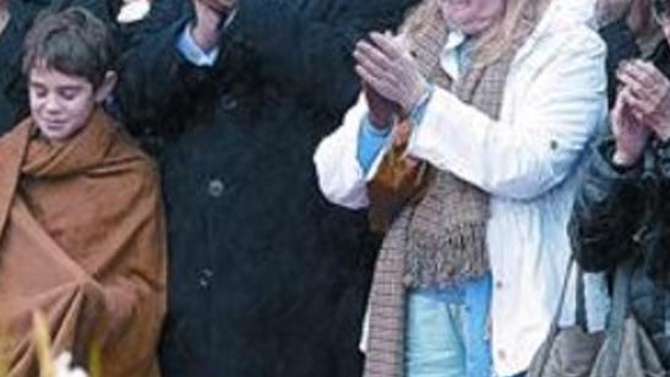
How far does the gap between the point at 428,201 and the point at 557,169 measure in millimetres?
375

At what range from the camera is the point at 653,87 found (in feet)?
41.4

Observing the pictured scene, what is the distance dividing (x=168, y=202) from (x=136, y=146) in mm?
147

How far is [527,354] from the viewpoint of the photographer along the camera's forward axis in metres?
13.3

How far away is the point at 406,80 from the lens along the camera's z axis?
13117mm

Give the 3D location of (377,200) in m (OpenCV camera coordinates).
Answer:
(0.09, 0.02, 13.58)

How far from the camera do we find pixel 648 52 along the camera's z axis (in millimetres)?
14230

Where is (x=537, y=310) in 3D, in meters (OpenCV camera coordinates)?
(0.43, 0.26, 13.38)

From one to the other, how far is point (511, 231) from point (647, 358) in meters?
0.64

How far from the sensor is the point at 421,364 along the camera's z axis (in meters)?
13.6

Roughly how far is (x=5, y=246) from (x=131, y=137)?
0.41 m

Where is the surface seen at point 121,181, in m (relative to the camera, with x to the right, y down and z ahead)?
(-0.47, -0.01, 13.91)

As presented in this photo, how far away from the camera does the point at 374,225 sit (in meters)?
13.8

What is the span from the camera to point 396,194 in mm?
13569

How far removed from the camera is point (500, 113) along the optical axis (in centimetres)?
1351

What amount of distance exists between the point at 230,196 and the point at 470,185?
58 cm

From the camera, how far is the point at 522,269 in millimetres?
13421

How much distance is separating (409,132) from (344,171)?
0.59 feet
